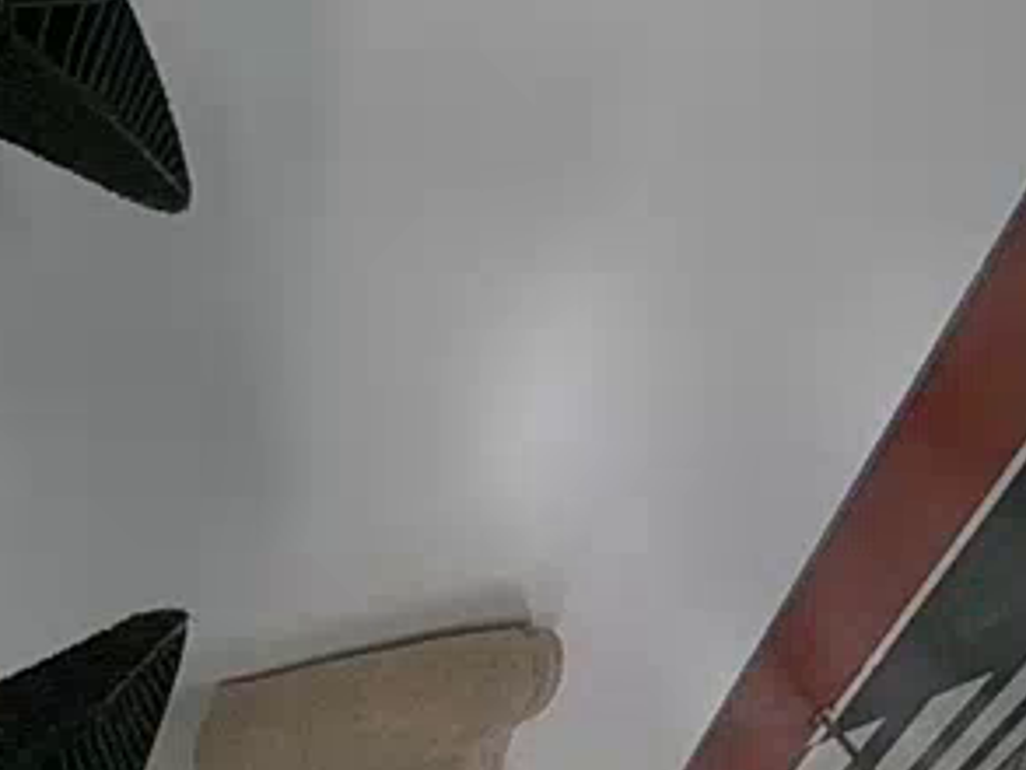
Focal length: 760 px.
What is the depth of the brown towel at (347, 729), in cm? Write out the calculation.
Real size ~ 15.8 cm
Edges: (204, 729), (513, 729)
Size in pixels = 513 - 204 = 309 px
Distance = focal length * real size / size in pixels = 760 * 15.8 / 309 = 38.9 cm
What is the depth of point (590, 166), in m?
0.263
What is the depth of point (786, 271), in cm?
33.7
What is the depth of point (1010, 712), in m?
4.852
